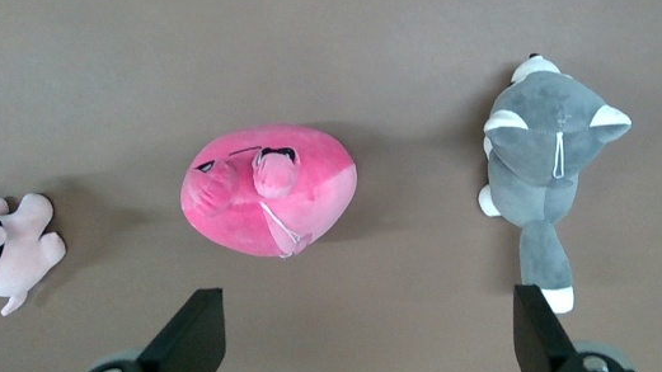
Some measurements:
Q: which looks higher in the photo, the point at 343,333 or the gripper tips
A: the gripper tips
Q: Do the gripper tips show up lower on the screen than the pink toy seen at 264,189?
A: yes
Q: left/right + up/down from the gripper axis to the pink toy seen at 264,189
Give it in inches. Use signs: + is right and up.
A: [-4.3, -1.5]
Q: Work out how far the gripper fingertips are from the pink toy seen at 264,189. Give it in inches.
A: 11.6
